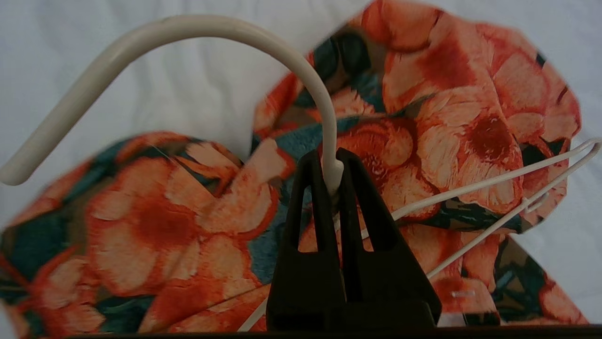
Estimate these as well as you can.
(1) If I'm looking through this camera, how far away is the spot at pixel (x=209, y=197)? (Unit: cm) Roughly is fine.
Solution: About 22 cm
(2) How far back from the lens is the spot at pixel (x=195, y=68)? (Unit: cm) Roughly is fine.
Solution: About 28 cm
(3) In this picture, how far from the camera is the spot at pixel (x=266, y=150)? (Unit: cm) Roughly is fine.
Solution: About 22 cm
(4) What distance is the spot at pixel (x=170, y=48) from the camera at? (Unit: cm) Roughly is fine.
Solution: About 27 cm
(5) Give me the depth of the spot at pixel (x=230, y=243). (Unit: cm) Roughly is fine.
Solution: About 22 cm
